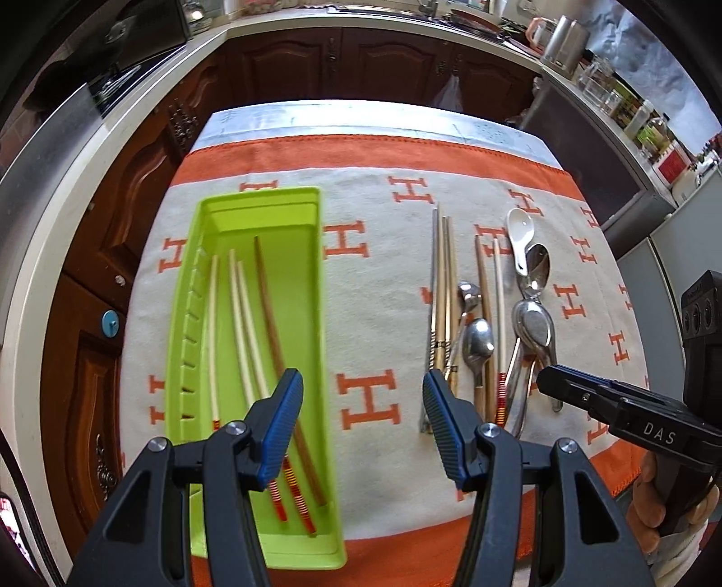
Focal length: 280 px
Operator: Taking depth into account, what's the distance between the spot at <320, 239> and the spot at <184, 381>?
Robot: 154 mm
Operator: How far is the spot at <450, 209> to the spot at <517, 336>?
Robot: 161 mm
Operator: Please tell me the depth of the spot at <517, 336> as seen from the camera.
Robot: 245 mm
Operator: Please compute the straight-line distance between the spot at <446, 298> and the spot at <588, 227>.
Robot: 331 mm
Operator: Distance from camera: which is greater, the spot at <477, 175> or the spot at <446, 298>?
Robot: the spot at <477, 175>
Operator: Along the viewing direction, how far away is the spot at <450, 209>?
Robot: 298 mm
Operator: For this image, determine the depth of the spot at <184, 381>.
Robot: 176 mm
